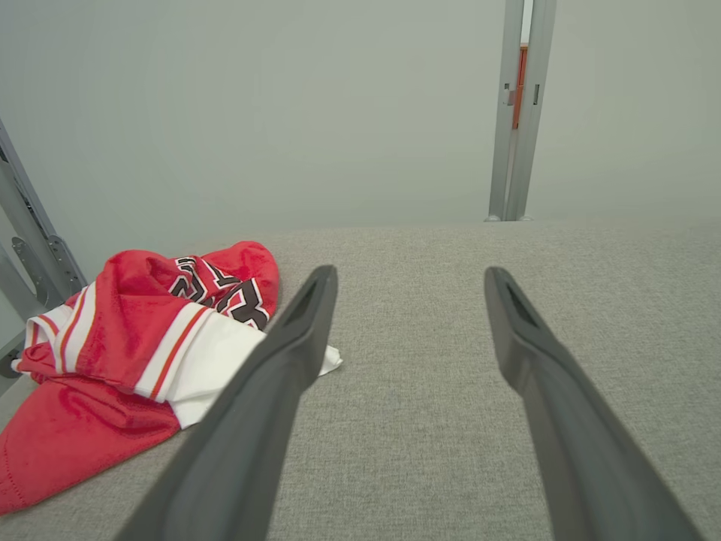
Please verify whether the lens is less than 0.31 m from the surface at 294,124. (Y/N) N
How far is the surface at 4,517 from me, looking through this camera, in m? 0.218 m
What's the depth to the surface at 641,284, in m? 0.307 m
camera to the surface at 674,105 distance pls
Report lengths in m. 0.591 m
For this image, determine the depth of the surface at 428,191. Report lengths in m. 0.740 m
